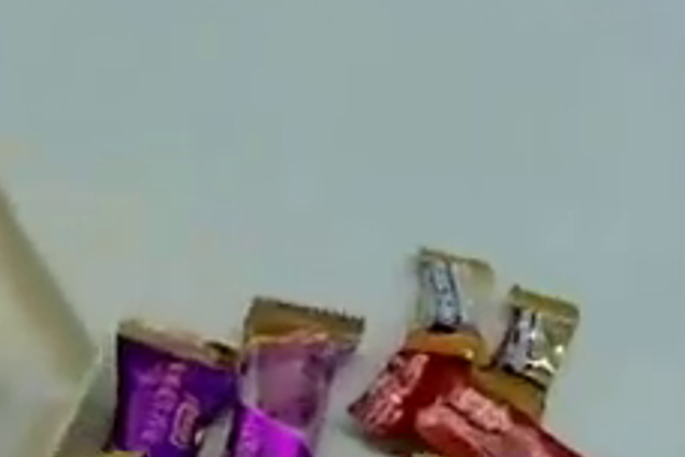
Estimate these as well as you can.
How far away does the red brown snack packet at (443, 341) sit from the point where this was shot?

18.8 centimeters

